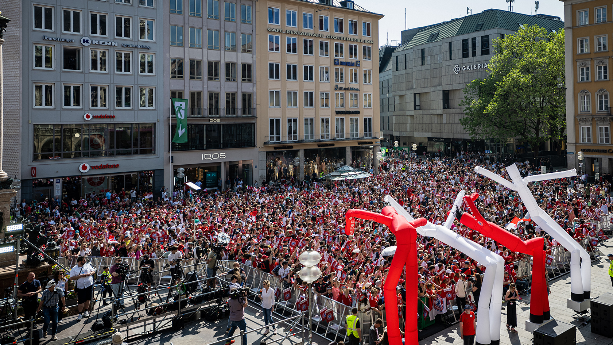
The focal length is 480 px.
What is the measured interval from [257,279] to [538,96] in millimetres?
43537

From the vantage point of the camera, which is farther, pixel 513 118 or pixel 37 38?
pixel 513 118

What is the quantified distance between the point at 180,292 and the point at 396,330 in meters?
7.54

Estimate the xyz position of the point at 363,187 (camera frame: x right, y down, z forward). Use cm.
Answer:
(418, 112, 3539)

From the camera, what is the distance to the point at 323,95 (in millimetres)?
52016

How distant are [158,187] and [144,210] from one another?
13.1 metres

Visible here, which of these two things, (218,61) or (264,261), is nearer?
(264,261)

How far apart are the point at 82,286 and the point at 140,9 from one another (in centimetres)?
3134

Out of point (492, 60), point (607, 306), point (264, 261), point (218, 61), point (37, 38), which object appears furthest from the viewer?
point (492, 60)

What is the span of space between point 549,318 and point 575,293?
1636 mm

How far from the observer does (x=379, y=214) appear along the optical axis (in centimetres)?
1182

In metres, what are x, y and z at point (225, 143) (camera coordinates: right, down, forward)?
(-7.51, -2.72, 45.35)

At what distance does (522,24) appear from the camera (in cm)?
7094

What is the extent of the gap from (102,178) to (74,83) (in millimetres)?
7608

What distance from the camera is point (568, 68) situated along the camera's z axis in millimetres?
47914

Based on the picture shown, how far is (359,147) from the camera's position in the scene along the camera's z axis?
56.0 metres

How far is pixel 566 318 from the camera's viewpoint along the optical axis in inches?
608

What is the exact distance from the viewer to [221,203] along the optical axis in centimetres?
3007

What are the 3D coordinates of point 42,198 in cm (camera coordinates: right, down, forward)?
(-1938, 192, 3629)

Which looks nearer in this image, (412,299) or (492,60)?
(412,299)

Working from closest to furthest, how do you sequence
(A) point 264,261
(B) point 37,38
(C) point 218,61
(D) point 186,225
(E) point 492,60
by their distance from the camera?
(A) point 264,261
(D) point 186,225
(B) point 37,38
(C) point 218,61
(E) point 492,60

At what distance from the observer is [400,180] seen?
3818 cm

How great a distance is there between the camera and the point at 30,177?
1408 inches
